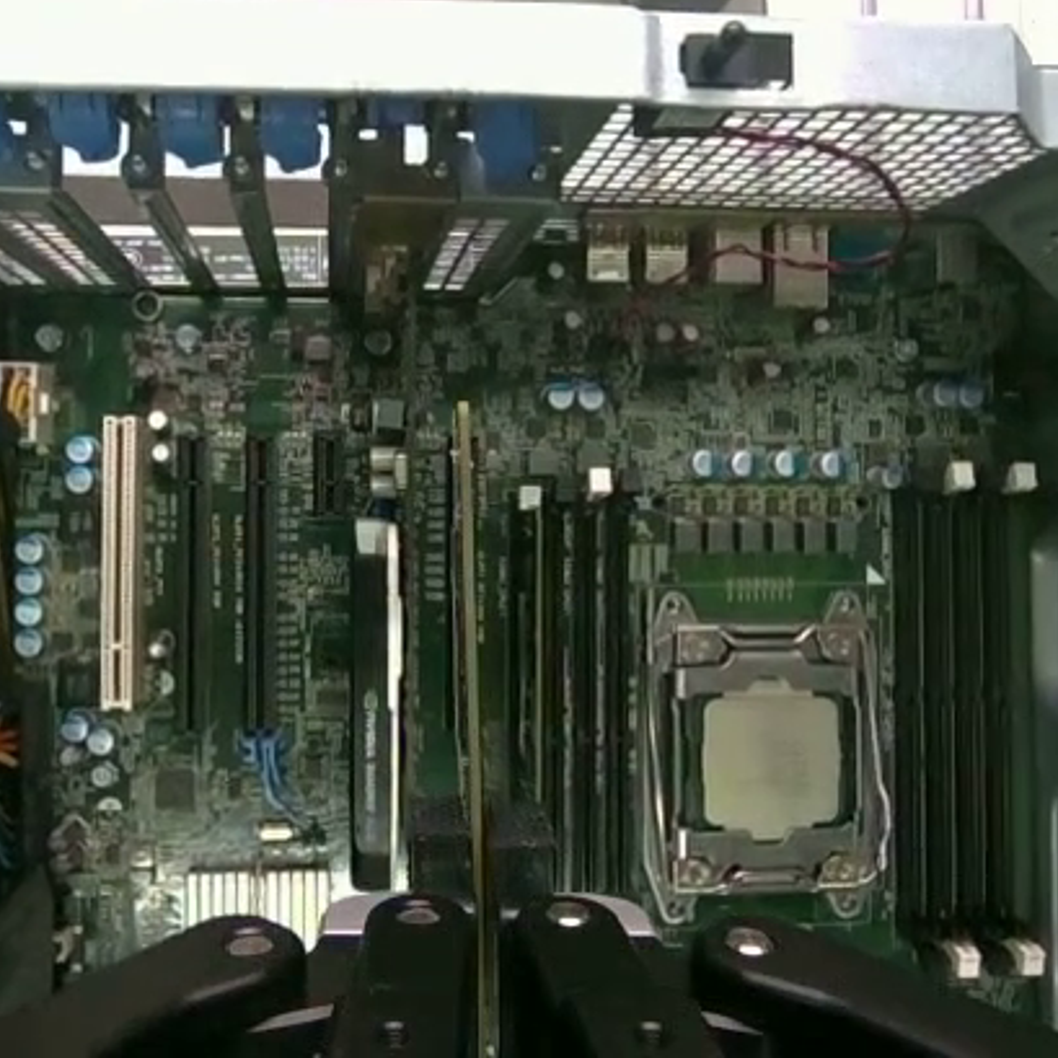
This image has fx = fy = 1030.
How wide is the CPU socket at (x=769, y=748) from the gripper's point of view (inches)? roughly 3.0 in
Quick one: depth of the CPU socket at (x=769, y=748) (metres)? roughly 0.315 m
